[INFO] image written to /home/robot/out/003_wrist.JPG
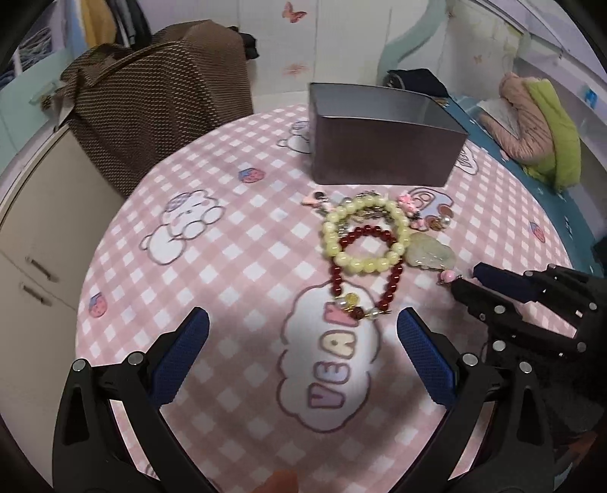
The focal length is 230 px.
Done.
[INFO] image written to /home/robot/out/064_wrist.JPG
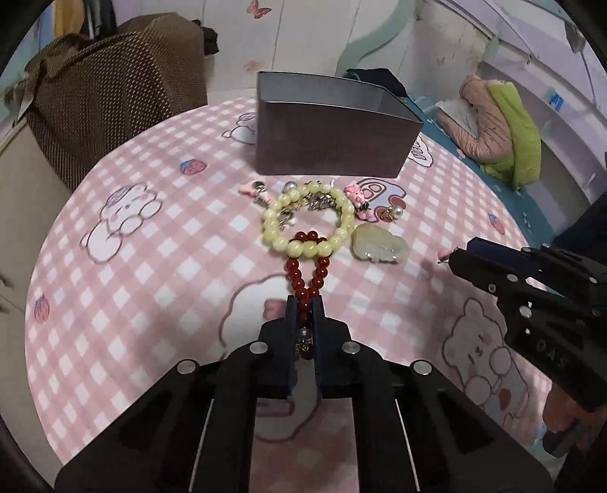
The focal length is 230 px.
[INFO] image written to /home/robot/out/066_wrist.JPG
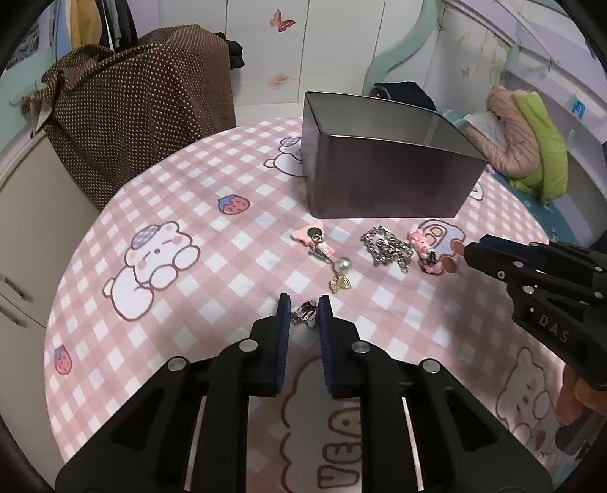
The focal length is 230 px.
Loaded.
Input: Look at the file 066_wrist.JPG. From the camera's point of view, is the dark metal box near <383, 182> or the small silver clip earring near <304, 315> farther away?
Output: The dark metal box, by depth.
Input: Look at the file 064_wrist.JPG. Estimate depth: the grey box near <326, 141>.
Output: 17.2 cm from the camera.
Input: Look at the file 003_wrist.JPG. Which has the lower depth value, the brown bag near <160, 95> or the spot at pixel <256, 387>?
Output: Going with the spot at pixel <256, 387>.
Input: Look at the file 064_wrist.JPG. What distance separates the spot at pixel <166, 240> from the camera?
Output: About 14.2 cm from the camera.
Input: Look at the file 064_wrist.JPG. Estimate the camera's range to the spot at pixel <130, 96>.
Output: Roughly 34.8 cm from the viewpoint.
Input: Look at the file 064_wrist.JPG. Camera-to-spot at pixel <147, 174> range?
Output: Roughly 17.5 cm from the viewpoint.
